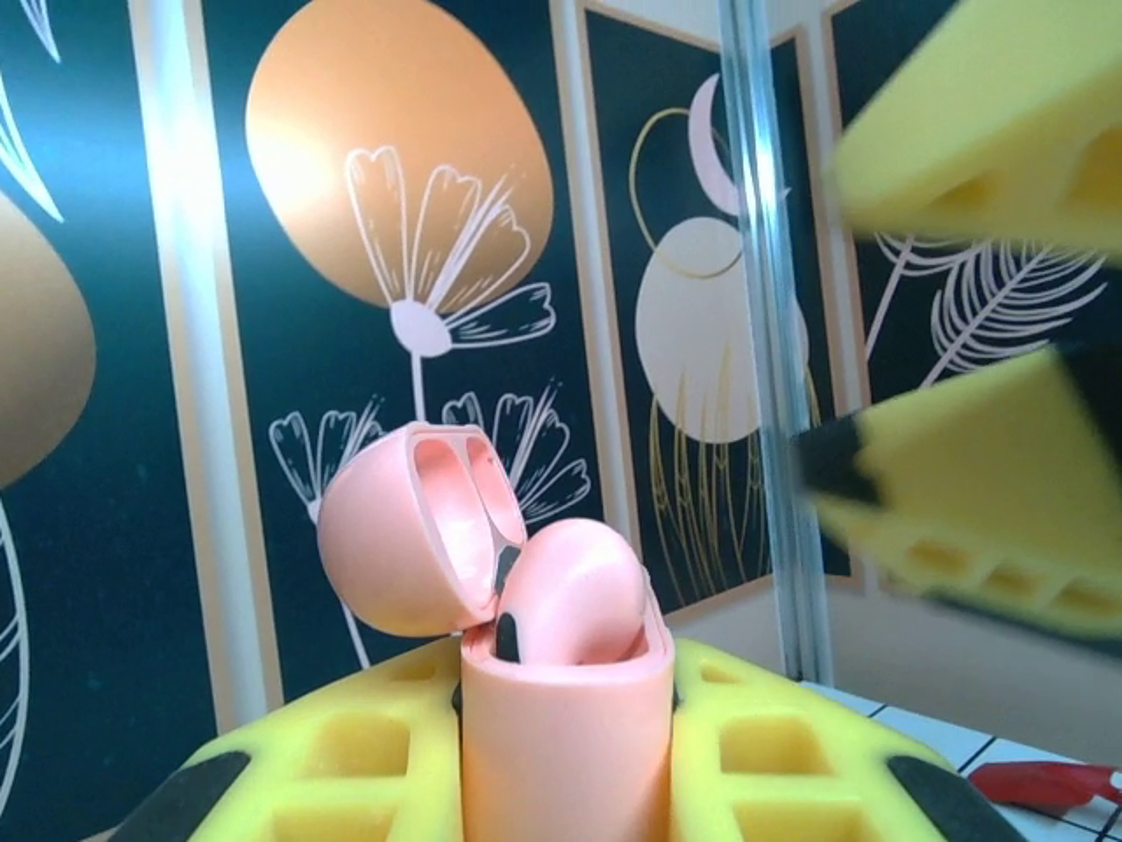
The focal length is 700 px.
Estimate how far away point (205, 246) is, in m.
0.460
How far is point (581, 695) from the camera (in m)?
0.063
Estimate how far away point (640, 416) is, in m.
0.697
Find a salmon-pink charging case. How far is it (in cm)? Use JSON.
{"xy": [567, 741], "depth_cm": 6.5}
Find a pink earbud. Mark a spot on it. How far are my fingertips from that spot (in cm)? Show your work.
Where the fingertips would meet: pixel (568, 677), depth ≈ 9.4 cm
Pink earbud: pixel (574, 592), depth ≈ 6.9 cm
Forward = object depth - fingertip depth = 6.9 - 9.4 = -2.5 cm
Right of the fingertips ≈ 0.0 cm
Down from the fingertips ≈ -1.8 cm
Distance = sqrt(forward^2 + right^2 + down^2) = sqrt((-2.5)^2 + 0.0^2 + (-1.8)^2) = 3.1 cm
